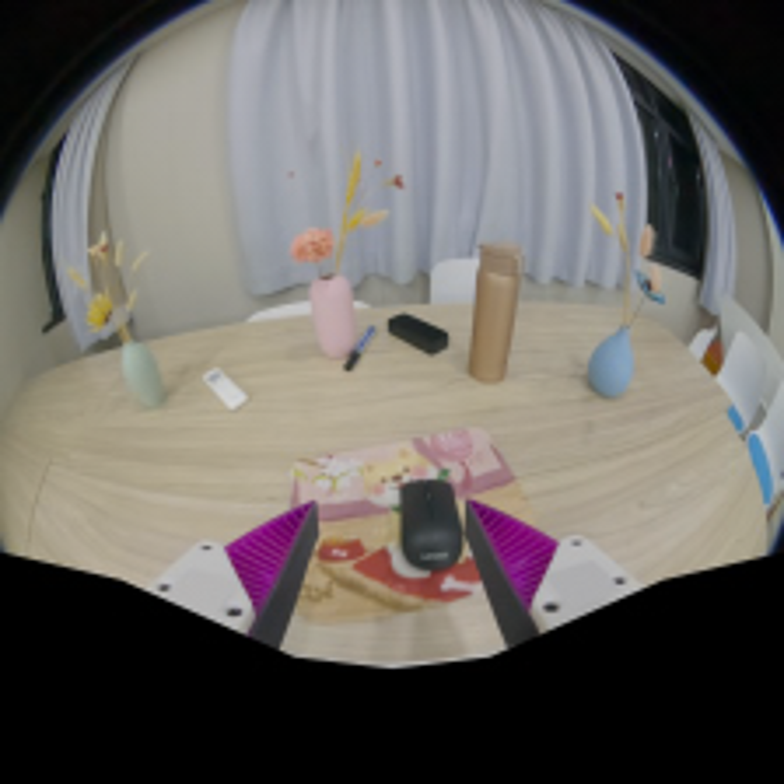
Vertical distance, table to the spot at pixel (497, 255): 8 inches
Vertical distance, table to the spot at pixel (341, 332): 2 inches
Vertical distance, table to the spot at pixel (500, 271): 7 inches
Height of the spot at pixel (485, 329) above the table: 4 inches
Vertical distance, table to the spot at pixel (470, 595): 0 inches
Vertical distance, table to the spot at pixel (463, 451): 0 inches
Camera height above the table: 12 inches
